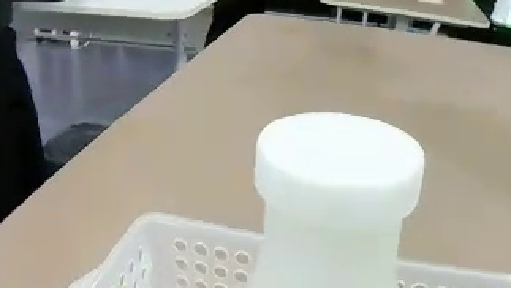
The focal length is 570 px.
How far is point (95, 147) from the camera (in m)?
0.520
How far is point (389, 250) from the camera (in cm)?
16.1
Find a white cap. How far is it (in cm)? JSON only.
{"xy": [334, 170], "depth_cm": 14.8}
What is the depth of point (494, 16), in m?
2.066
